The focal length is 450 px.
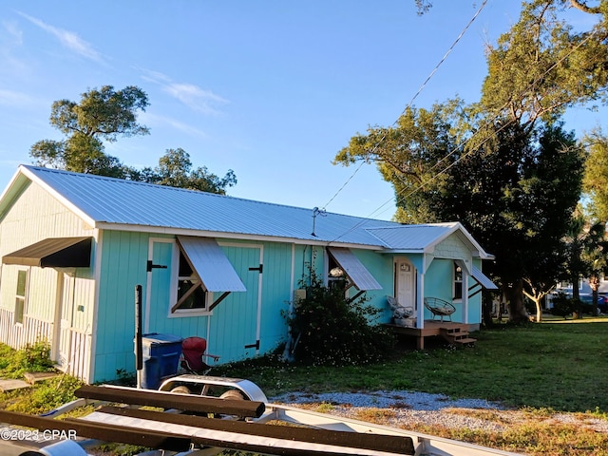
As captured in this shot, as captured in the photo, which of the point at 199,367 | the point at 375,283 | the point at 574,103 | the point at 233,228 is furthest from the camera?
the point at 574,103

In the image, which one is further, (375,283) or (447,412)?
(375,283)

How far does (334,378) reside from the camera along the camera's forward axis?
895 centimetres

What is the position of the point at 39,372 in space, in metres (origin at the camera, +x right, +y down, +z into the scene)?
(-4.96, 2.71, 8.46)

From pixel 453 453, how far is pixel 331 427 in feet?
3.28

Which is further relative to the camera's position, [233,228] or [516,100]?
[516,100]

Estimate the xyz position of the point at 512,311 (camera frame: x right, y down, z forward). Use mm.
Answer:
(10740, 4281, 23266)

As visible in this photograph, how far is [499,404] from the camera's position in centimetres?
725

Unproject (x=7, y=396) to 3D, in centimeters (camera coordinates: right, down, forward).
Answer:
(-474, 269, 721)

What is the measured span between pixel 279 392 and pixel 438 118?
19.0 metres

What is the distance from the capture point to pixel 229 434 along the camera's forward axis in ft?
10.4

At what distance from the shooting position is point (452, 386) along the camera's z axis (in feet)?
27.9

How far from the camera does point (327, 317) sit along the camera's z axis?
10742 millimetres

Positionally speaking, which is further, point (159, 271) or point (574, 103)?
point (574, 103)

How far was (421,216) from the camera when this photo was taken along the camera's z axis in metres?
22.1

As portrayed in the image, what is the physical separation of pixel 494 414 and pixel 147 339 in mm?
5562

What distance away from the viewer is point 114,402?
4.19 meters

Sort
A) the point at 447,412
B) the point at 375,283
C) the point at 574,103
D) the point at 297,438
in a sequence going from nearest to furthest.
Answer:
1. the point at 297,438
2. the point at 447,412
3. the point at 375,283
4. the point at 574,103

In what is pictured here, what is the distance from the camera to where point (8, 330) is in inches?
436

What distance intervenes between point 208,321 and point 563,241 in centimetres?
1966

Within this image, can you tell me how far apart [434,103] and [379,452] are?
23.3 m

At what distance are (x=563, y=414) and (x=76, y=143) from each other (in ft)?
84.9

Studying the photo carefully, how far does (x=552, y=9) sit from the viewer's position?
45.9 ft
